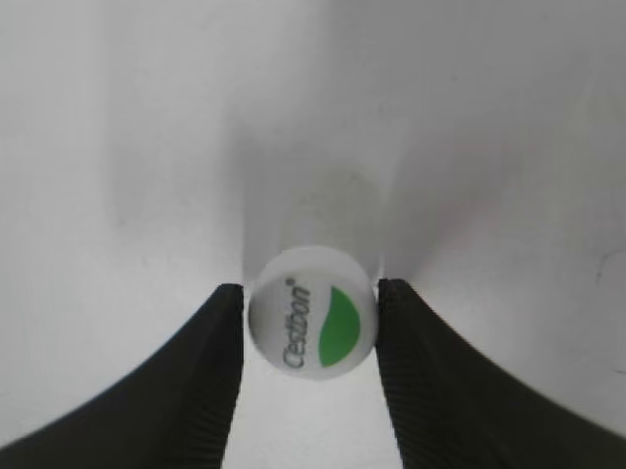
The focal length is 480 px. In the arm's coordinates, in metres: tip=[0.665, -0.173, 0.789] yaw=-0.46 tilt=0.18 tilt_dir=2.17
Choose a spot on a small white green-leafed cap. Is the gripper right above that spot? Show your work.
Small white green-leafed cap: pixel (311, 325)
Where the gripper would land: (310, 317)
Offset right in the image ~ 0.001 m
Offset up in the image ~ 0.004 m
Image right, in the arm's axes = (cos(yaw), sin(yaw)) = (cos(-0.46), sin(-0.46)) = (0.896, -0.444)
Image up, in the arm's axes = (-sin(yaw), cos(yaw)) = (0.444, 0.896)
Move = offset right * image right + offset up * image up = 0.001 * (0.896, -0.444) + 0.004 * (0.444, 0.896) = (0.003, 0.003) m
Target = tip + move = (0.665, -0.173) + (0.003, 0.003) = (0.668, -0.170) m
Length of the move = sqrt(0.003**2 + 0.003**2) = 0.004 m
Lined up (within 0.02 m)? 0.004 < 0.02, so yes
